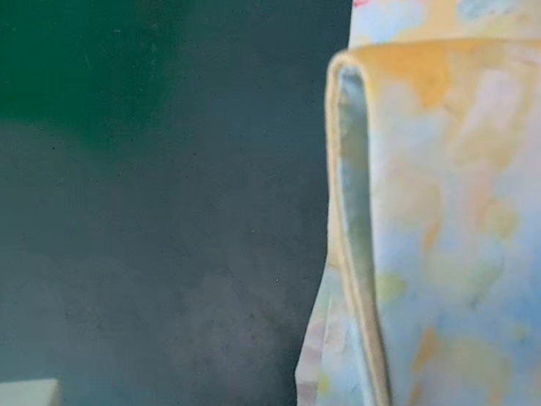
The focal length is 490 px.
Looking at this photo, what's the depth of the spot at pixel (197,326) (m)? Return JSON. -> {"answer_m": 0.229}
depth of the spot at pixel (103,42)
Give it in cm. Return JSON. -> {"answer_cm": 22.7}
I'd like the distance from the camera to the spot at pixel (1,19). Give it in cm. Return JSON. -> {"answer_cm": 26.5}
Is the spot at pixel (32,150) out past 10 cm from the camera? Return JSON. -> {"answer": true}
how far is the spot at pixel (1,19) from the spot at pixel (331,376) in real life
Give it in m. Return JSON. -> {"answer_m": 0.221}
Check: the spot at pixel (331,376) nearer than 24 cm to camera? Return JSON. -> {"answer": true}
